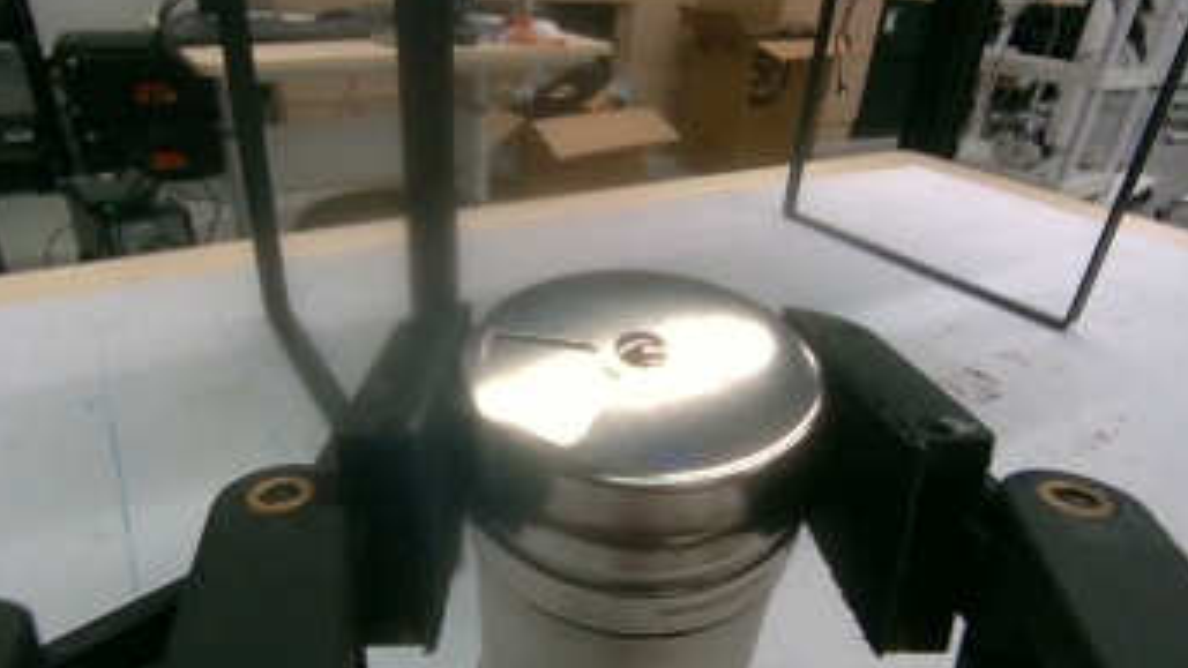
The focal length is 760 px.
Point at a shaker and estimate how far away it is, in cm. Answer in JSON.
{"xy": [632, 496], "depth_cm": 6.2}
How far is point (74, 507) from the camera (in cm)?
24.7
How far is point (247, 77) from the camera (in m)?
0.316
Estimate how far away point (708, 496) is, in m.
0.063
